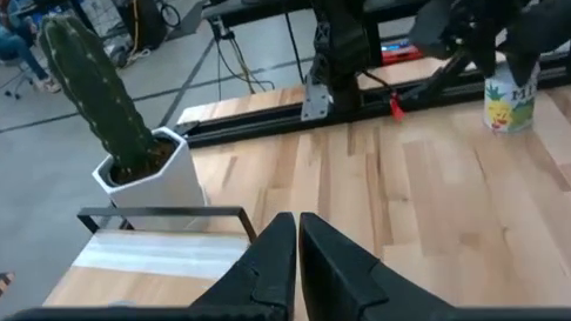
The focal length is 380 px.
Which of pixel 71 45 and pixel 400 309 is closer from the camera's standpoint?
pixel 400 309

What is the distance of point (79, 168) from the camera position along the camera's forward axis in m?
2.728

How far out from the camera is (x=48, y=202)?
8.145 feet

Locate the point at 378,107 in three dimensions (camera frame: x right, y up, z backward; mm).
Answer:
(163, 93, -681)

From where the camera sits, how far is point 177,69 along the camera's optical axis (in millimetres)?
3736

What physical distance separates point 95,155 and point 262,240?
10.085ft

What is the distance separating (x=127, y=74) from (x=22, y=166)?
1513 millimetres

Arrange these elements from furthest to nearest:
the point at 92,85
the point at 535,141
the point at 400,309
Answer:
the point at 535,141
the point at 92,85
the point at 400,309

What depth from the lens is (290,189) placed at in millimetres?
604

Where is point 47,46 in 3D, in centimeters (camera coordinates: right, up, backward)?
(-25.6, 12.3, -39.2)

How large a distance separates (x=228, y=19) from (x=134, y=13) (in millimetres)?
3916

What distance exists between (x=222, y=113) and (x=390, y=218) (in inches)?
19.03

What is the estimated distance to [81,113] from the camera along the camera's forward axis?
17.63 inches

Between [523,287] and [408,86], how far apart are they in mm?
396

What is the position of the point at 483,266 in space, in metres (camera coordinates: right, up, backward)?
(0.213, -0.115, -0.423)

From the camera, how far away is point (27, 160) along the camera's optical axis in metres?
3.092

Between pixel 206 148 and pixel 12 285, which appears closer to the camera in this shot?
pixel 206 148

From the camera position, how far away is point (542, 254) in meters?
0.415

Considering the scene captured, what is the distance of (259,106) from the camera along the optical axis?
0.828m

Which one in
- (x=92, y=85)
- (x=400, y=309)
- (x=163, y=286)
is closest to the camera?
(x=400, y=309)

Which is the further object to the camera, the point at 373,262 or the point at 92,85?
the point at 92,85

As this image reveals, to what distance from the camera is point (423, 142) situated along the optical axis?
60.3 cm

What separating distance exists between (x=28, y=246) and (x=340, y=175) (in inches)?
90.98
